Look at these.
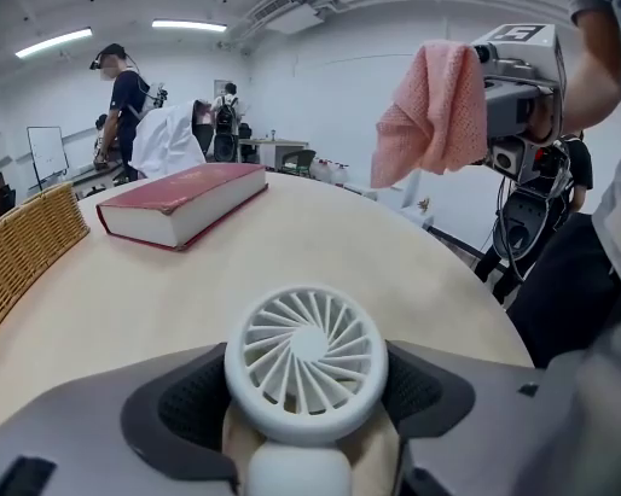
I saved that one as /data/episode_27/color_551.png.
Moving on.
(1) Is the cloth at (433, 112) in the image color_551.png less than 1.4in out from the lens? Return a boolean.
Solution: False
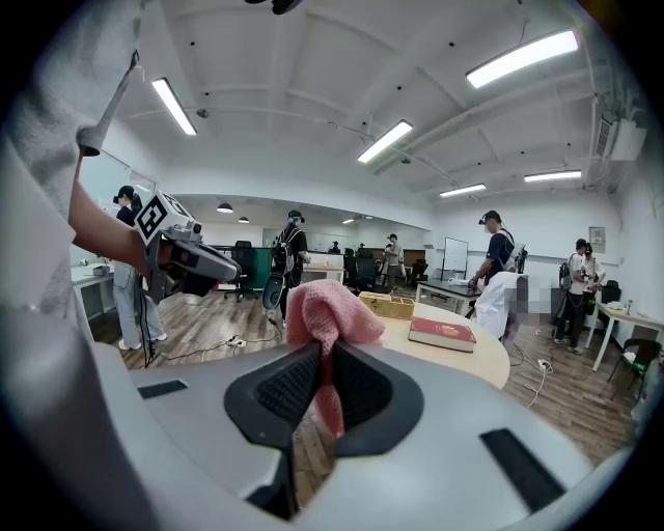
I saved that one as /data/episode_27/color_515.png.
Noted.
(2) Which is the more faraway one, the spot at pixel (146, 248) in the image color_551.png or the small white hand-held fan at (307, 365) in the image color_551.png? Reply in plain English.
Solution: The spot at pixel (146, 248) in the image color_551.png is the more distant one.
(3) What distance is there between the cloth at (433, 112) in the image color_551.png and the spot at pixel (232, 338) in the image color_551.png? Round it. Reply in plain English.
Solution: roughly 6in
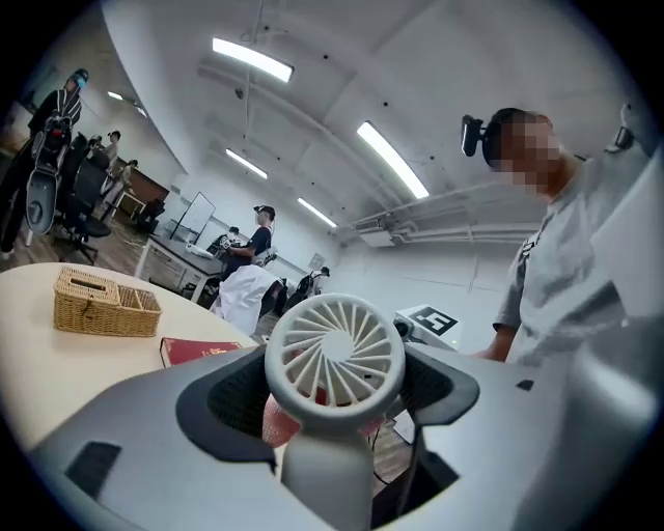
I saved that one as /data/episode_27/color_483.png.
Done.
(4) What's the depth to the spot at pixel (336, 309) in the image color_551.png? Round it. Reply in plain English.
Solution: 3in or so.
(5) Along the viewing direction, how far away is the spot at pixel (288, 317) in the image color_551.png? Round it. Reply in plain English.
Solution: 3in, roughly.
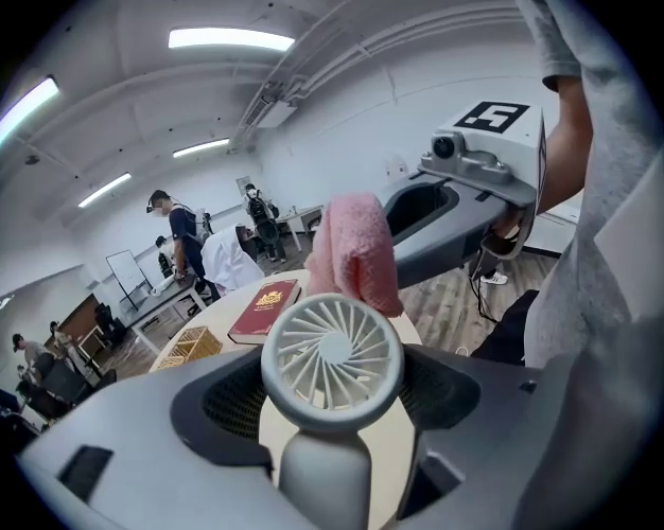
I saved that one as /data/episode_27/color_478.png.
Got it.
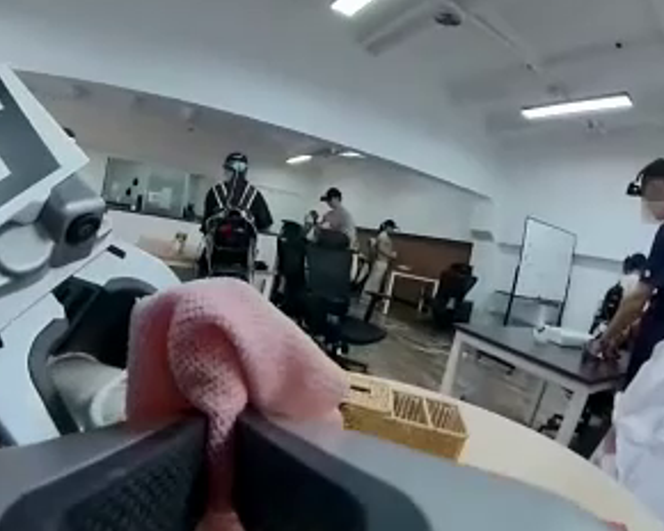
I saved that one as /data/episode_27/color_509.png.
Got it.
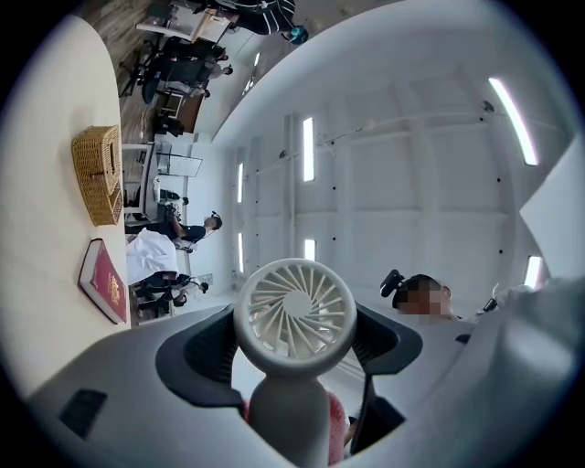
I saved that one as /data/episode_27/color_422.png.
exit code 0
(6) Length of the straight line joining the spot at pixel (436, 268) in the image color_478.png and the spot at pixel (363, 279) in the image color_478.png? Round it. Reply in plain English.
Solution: Roughly 2in.
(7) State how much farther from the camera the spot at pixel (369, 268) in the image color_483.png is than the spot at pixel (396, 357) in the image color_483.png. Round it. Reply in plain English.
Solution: 161in farther.
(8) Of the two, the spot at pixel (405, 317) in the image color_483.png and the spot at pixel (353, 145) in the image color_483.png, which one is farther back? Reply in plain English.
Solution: Looks like the spot at pixel (353, 145) in the image color_483.png.
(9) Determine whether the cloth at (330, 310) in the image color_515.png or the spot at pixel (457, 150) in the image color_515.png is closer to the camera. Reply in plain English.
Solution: The cloth at (330, 310) in the image color_515.png is nearer the lens.
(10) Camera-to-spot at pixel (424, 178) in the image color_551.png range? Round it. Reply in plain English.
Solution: Roughly 81in from the viewpoint.
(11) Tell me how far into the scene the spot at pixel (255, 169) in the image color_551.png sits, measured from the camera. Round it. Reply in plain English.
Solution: The depth is 13in.
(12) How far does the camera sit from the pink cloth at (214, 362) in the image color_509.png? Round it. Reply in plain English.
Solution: 4in.
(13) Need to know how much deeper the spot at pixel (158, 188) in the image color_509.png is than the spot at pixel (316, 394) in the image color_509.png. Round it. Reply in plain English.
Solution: Something like 175in.
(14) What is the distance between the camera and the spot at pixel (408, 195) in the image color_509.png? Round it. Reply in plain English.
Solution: Depth: 250in.
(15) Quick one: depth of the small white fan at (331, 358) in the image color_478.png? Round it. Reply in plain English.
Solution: Close to 3in.
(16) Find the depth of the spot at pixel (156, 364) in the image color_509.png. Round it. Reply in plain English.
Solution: 4in from the camera.
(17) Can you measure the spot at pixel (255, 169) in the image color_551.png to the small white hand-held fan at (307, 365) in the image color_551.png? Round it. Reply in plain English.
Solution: That's roughly 14in.
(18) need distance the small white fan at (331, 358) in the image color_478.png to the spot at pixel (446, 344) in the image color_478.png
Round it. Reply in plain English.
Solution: They're about 52in apart.
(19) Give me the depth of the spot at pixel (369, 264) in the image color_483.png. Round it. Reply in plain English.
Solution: Roughly 169in from the viewpoint.
